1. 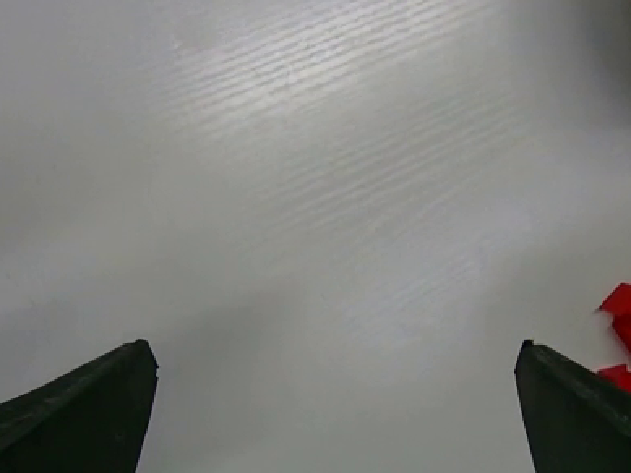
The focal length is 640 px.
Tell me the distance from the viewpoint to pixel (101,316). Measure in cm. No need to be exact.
approx. 25 centimetres
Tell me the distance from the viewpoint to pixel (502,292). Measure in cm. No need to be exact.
approx. 30 centimetres
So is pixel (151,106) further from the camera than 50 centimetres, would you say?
no
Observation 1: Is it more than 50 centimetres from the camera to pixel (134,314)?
no
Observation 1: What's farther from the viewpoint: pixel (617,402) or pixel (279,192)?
pixel (279,192)
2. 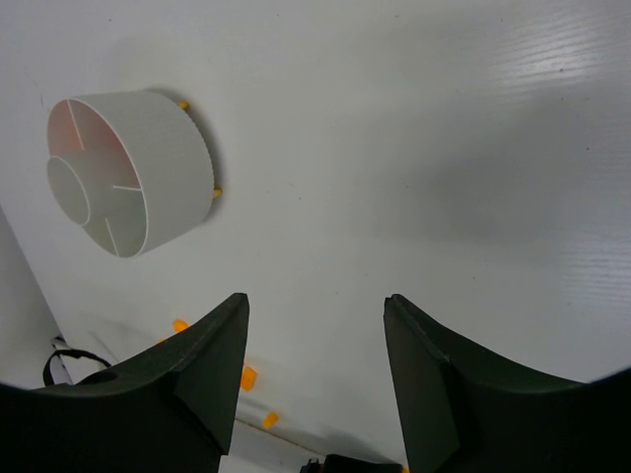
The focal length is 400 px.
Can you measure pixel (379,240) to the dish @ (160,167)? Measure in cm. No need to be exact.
approx. 19 centimetres
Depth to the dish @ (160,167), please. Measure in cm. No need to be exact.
approx. 33 centimetres
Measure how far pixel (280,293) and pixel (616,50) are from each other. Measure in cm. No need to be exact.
approx. 33 centimetres
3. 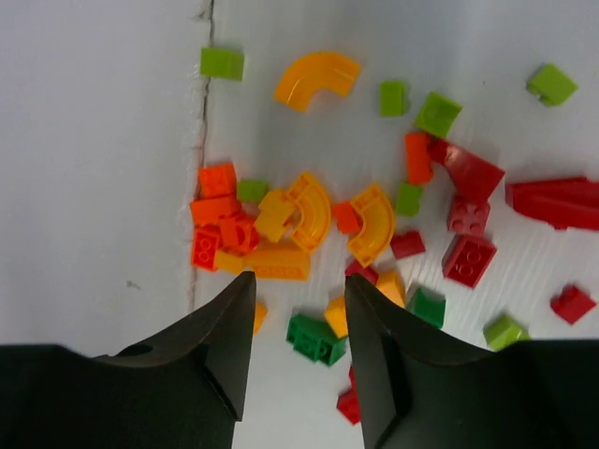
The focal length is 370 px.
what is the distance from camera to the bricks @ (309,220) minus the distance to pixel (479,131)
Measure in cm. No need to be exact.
approx. 3 centimetres
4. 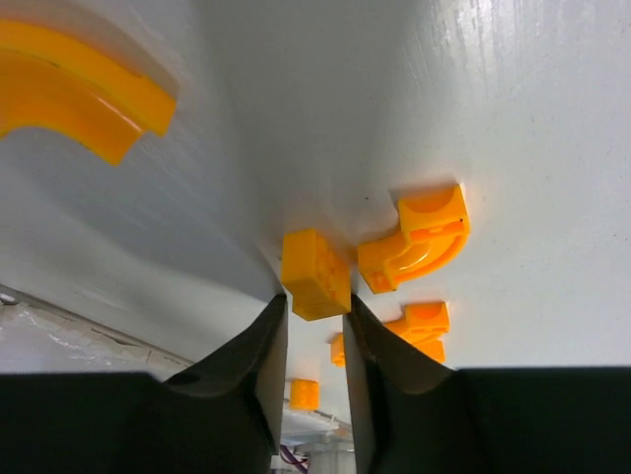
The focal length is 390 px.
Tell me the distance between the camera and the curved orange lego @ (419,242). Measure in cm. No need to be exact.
approx. 10 centimetres
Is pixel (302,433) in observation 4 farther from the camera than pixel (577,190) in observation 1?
yes
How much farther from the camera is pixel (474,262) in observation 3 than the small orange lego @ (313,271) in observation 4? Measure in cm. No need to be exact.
8 centimetres
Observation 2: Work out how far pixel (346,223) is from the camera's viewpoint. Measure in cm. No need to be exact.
approx. 33 centimetres
